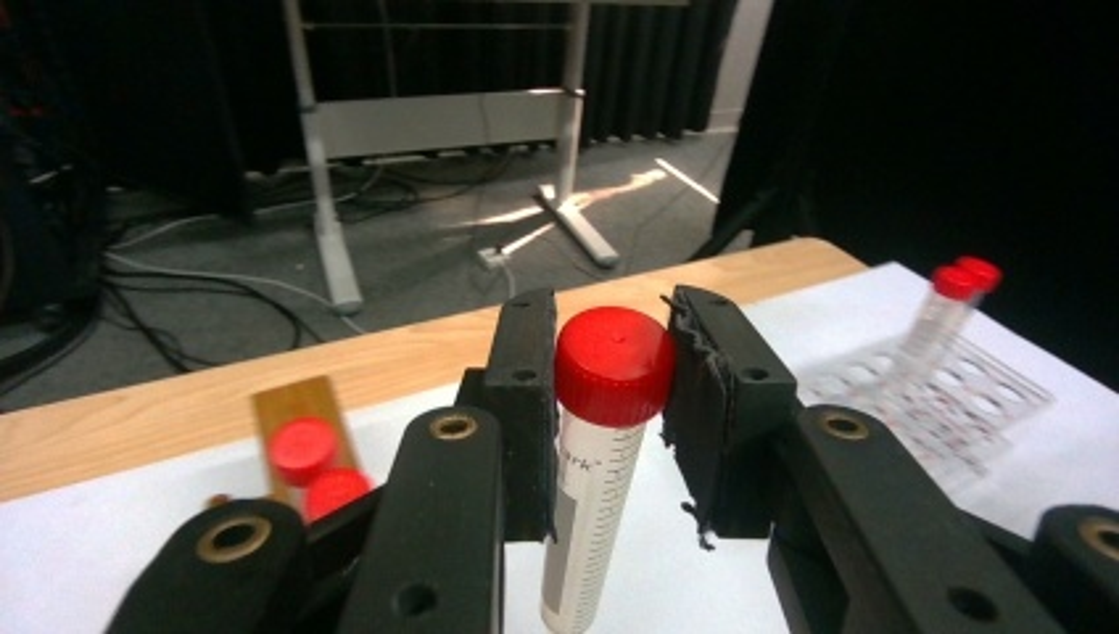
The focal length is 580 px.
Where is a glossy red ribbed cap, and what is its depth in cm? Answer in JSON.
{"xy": [616, 352], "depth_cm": 9.1}
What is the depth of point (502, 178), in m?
2.091
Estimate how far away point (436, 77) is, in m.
1.908
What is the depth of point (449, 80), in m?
1.943
